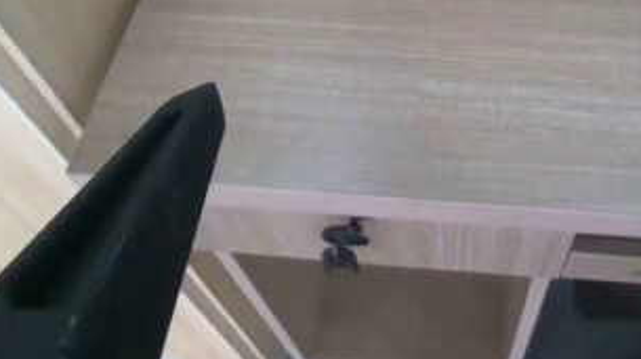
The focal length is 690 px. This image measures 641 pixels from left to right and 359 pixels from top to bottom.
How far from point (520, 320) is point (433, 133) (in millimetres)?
314

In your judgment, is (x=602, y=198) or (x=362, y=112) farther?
(x=362, y=112)

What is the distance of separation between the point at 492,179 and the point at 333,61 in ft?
0.404

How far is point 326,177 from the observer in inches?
14.96

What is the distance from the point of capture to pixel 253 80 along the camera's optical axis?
419 millimetres

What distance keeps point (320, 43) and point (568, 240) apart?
0.196 metres

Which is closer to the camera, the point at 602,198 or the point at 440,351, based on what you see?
the point at 602,198

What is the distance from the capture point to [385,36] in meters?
0.424

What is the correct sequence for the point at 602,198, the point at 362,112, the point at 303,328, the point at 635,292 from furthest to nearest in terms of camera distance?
the point at 635,292 > the point at 303,328 > the point at 362,112 > the point at 602,198

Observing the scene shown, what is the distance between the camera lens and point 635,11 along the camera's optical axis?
411 mm

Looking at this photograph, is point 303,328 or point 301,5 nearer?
point 301,5

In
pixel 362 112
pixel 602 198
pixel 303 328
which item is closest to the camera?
pixel 602 198

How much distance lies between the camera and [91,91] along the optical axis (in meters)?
0.452

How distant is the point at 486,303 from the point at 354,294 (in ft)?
0.557

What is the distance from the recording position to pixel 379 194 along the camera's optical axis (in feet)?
1.214

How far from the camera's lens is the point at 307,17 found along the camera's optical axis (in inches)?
17.30

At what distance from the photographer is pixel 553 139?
14.66 inches

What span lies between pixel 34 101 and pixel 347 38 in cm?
18.2

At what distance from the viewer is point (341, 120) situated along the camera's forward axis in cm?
39.7

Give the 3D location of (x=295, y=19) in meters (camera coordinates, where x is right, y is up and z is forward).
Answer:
(-0.015, 0.101, 0.440)

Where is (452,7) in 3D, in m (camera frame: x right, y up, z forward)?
(0.084, 0.109, 0.429)

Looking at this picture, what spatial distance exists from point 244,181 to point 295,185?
0.092 ft

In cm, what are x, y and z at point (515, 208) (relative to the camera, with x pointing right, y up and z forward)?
(10.2, -1.6, 35.5)
